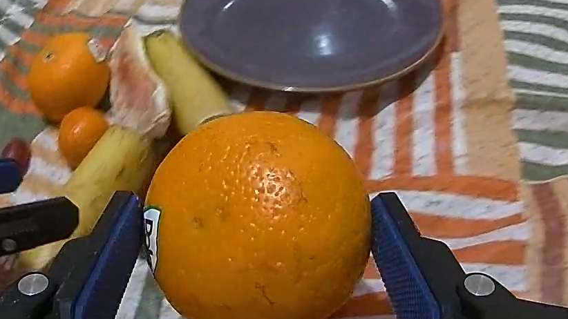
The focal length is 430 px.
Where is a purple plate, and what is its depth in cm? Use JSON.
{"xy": [327, 16], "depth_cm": 30.7}
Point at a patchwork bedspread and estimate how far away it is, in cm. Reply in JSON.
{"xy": [546, 144], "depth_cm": 20.6}
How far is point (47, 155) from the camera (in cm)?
25.4
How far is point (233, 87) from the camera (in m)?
0.276
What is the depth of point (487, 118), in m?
0.225
